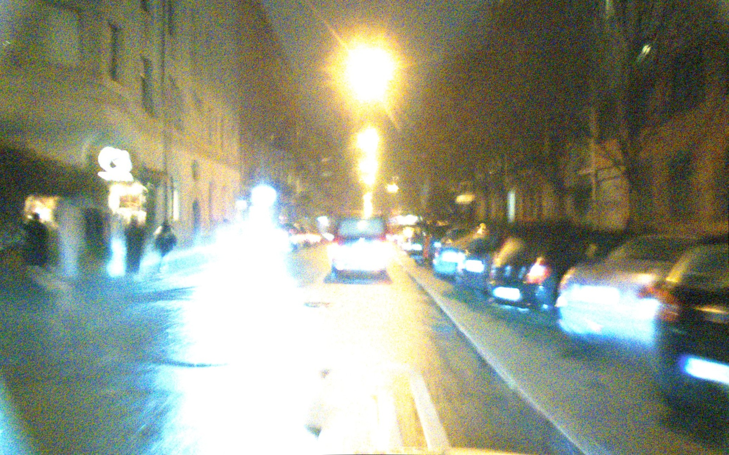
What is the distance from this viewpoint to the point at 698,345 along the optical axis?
4.38m

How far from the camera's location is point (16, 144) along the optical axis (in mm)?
16488

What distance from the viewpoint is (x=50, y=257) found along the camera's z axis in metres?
16.4

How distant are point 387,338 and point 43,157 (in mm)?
12540

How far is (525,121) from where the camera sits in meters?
24.9

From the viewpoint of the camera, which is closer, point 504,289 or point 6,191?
point 504,289

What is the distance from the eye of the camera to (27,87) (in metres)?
16.0

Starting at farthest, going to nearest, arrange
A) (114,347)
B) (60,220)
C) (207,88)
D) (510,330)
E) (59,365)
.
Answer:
1. (207,88)
2. (60,220)
3. (510,330)
4. (114,347)
5. (59,365)

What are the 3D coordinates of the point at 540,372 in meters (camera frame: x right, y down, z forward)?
(1.90, 1.59, 6.87)

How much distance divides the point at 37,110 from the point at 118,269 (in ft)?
18.6

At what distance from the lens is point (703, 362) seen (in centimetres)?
422

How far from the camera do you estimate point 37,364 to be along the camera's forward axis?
694 centimetres

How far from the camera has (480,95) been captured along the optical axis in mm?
25209

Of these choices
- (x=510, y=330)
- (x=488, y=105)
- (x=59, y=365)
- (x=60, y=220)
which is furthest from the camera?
(x=488, y=105)

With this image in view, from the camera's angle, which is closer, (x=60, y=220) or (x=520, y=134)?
(x=60, y=220)

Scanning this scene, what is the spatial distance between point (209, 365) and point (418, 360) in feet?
8.06

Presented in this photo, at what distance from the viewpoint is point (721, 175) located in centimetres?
2056

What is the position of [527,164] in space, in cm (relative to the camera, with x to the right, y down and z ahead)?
(704, -254, 2747)

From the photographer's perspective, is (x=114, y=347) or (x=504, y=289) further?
(x=504, y=289)

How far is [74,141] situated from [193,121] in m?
12.0

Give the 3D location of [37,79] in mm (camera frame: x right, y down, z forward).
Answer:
(-8765, -3629, 16154)

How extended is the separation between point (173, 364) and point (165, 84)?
20.0 meters

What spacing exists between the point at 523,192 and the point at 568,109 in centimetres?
2789
